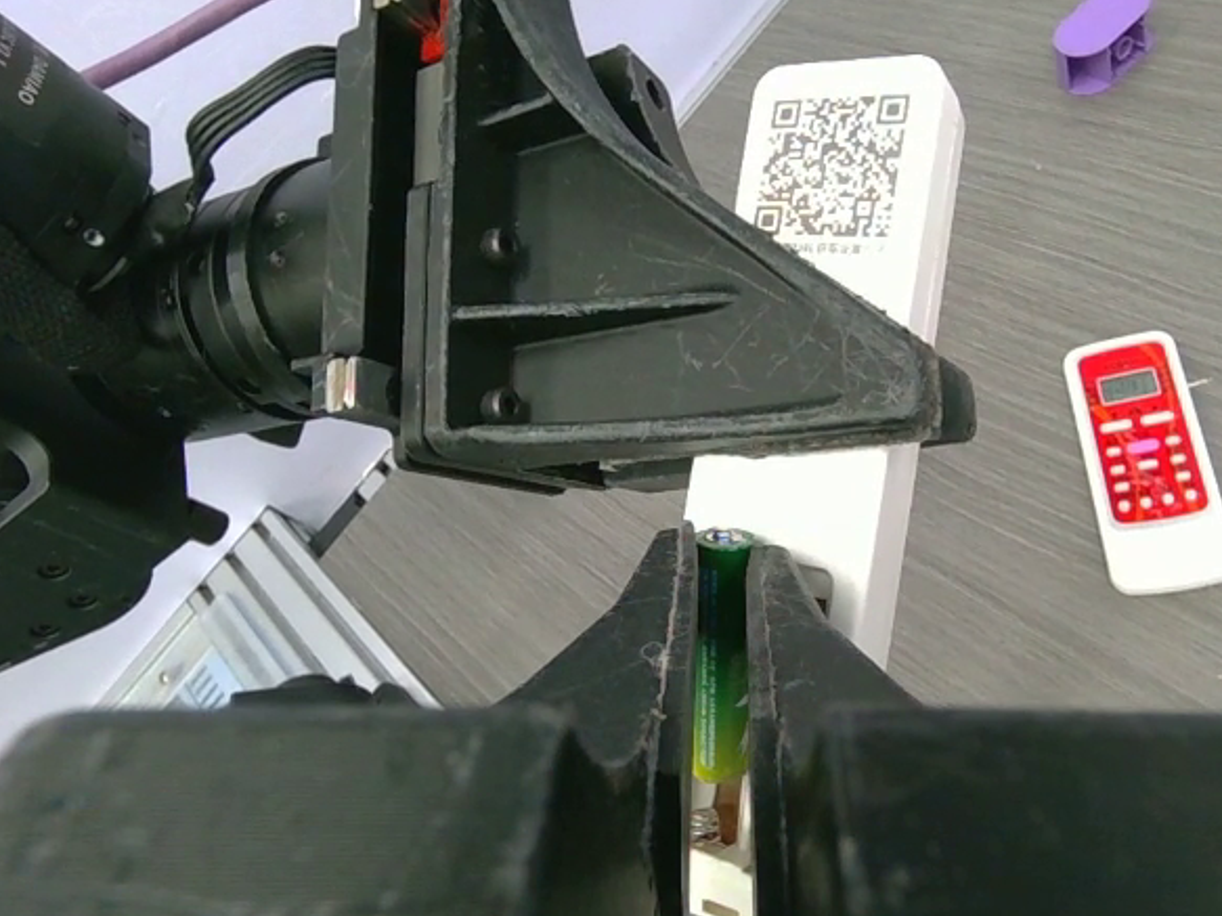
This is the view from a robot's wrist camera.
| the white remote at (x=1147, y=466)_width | 0.054 m |
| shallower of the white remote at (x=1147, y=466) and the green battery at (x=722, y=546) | the green battery |
